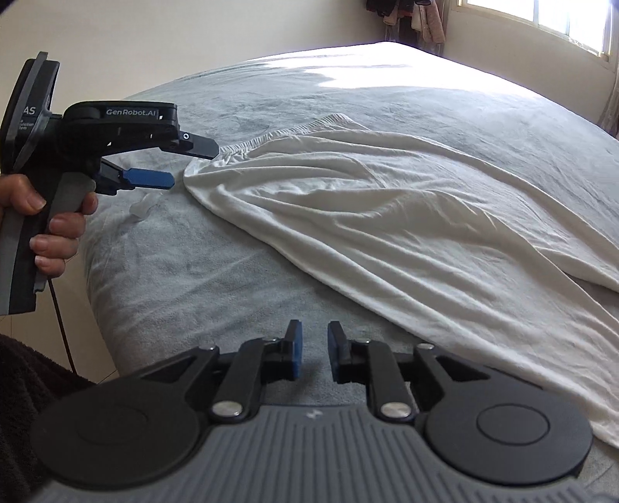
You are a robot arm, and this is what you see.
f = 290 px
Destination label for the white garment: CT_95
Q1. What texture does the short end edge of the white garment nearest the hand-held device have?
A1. Gathered and ruffled

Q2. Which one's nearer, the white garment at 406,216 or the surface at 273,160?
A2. white garment at 406,216

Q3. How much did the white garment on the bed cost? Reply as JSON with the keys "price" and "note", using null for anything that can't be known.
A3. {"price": null, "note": "The photo can't show what the garment cost."}

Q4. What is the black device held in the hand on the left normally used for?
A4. It is a hand-held gripper, used for grasping and picking up objects.

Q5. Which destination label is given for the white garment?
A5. The destination label for the white garment is CT_95.

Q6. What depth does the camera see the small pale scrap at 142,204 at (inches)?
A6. 10.7

